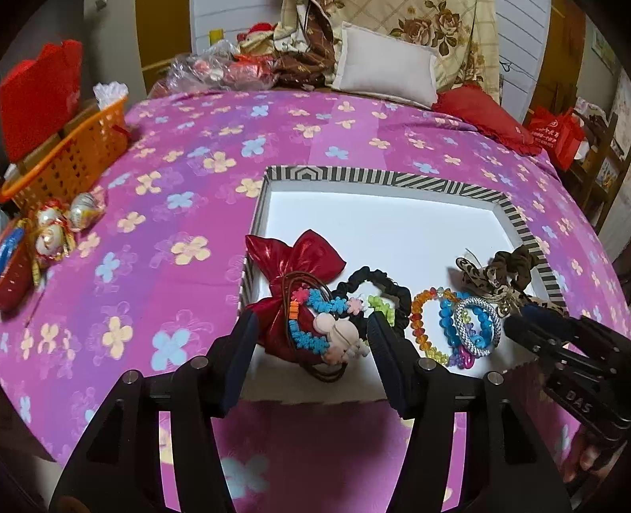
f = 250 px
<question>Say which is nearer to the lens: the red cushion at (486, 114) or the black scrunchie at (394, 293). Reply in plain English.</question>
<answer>Of the red cushion at (486, 114) and the black scrunchie at (394, 293), the camera is closer to the black scrunchie.</answer>
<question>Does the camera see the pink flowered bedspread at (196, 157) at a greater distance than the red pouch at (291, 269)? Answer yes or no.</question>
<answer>Yes.</answer>
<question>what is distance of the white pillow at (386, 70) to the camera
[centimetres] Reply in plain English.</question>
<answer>The z-distance from the camera to the white pillow at (386, 70) is 68.3 centimetres.</answer>
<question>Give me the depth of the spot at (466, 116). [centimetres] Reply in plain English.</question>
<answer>The camera is separated from the spot at (466, 116) by 59.6 centimetres.</answer>
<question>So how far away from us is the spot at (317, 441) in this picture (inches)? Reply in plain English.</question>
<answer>The spot at (317, 441) is at a depth of 5.2 inches.</answer>
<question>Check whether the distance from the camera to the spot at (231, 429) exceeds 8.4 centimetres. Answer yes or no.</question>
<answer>Yes.</answer>
